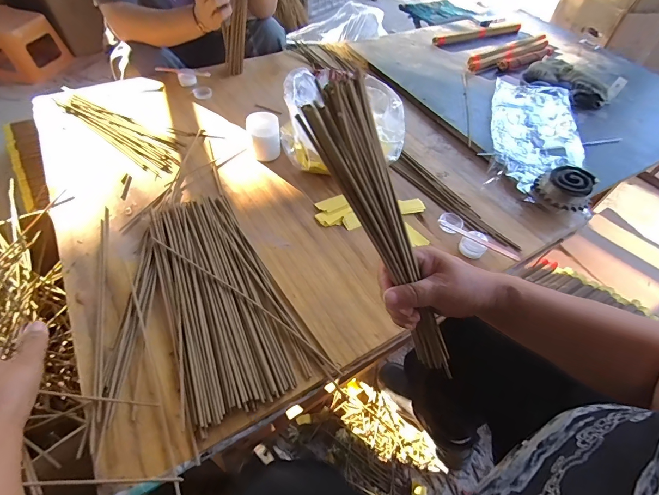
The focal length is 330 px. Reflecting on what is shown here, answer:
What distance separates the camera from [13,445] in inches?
10.08

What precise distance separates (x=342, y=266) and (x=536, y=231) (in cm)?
33.2

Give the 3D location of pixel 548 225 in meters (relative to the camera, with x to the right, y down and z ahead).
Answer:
(0.364, -0.036, 0.556)

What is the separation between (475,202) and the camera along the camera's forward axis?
22.49 inches

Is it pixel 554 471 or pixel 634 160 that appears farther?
pixel 634 160

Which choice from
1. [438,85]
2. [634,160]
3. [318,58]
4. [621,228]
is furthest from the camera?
[621,228]

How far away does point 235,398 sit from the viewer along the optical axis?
35.4cm

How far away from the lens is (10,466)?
0.811ft

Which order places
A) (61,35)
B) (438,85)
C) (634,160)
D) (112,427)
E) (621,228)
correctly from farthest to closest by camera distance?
(61,35), (621,228), (438,85), (634,160), (112,427)

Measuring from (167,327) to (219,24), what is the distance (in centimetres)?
62.7

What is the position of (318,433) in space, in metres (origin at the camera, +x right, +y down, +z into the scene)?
(-0.023, 0.401, 0.722)

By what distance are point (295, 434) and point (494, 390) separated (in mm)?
424

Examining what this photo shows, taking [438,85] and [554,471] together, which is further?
[438,85]

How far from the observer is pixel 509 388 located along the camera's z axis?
654 millimetres

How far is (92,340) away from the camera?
1.281 ft

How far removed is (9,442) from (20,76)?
6.180 feet

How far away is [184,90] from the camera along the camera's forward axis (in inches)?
28.83

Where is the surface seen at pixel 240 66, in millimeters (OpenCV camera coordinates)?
(-204, -418, 770)

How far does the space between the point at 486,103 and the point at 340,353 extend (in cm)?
64.7

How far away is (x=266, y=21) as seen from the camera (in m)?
0.866

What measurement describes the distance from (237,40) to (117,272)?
0.585 metres

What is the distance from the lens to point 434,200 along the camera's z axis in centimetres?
56.5

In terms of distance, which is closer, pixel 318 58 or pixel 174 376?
pixel 174 376
